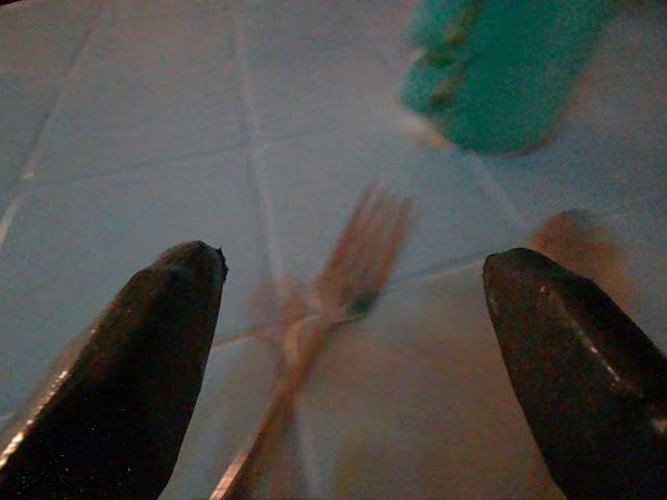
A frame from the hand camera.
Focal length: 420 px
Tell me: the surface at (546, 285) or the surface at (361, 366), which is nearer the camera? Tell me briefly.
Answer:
The surface at (546, 285) is closest.
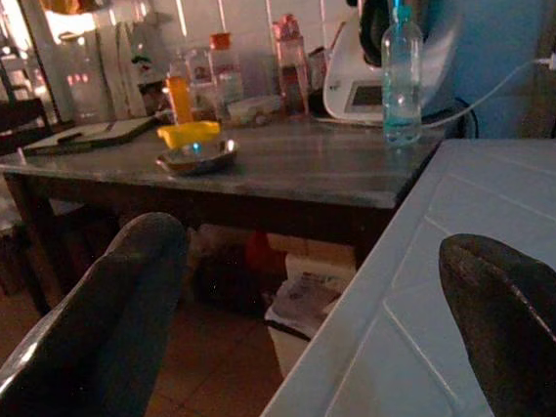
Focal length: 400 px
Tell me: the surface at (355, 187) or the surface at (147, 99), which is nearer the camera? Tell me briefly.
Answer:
The surface at (355, 187) is closest.
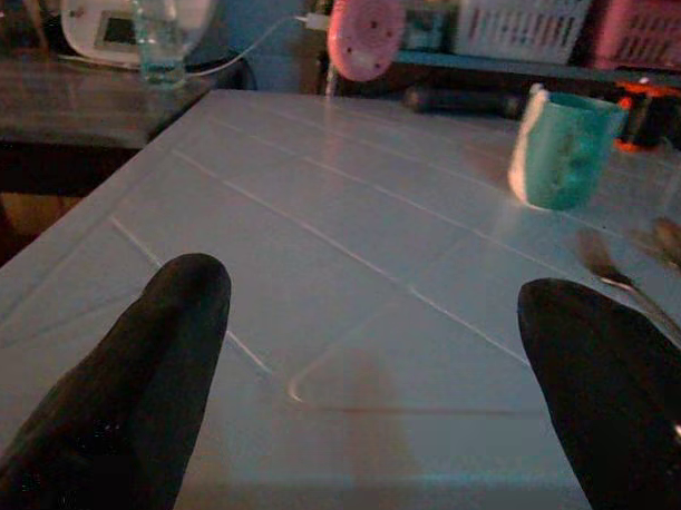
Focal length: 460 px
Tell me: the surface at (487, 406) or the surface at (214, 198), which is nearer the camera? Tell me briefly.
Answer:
The surface at (487, 406) is closest.
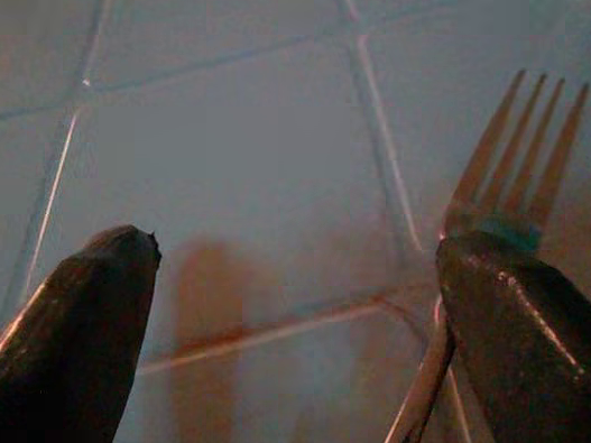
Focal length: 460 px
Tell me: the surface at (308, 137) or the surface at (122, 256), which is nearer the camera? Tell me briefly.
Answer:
The surface at (122, 256) is closest.
